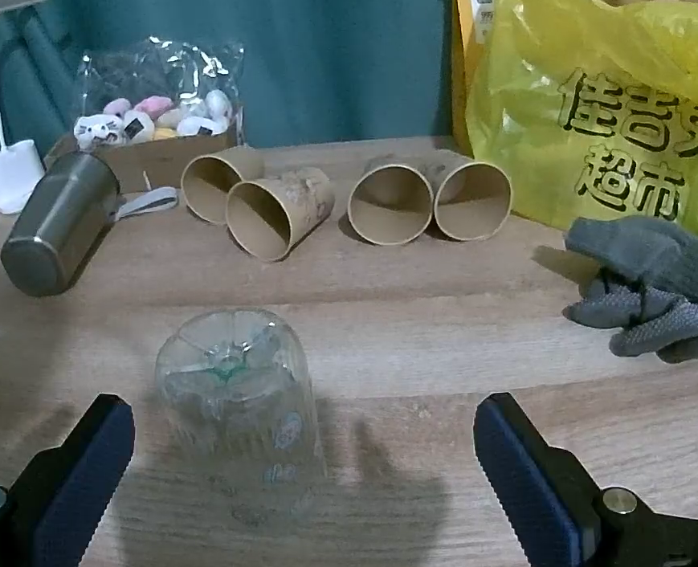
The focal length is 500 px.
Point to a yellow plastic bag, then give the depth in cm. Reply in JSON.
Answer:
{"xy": [623, 123], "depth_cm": 37.1}

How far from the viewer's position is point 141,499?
0.777 ft

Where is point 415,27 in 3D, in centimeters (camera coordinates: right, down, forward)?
(8.6, -30.7, 53.9)

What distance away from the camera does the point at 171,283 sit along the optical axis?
1.327ft

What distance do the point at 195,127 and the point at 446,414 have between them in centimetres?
45.3

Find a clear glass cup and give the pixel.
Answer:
[238, 412]

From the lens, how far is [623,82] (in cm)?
36.4

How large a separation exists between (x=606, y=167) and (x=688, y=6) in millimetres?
163

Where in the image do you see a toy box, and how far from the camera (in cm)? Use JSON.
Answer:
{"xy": [150, 131], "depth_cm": 53.4}

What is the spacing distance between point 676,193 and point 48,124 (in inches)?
30.20

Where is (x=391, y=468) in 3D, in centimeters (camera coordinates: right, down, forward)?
(2.4, 9.8, 25.1)

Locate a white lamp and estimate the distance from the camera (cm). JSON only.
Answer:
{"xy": [14, 177], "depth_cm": 56.9}

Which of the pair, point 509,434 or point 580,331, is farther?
point 580,331

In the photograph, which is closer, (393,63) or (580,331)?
(580,331)

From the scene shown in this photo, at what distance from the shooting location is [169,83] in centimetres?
55.0

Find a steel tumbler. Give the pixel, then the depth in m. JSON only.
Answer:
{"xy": [62, 235], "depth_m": 0.385}

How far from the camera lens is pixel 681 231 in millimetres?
295

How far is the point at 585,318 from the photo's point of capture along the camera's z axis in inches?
12.48

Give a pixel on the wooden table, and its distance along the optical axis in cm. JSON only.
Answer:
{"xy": [430, 291], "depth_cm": 36.9}

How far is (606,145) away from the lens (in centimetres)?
38.2

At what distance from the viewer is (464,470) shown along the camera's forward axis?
0.24m

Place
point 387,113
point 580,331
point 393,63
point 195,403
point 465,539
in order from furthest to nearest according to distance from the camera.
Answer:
point 387,113, point 393,63, point 580,331, point 465,539, point 195,403

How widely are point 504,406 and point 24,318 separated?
0.42m
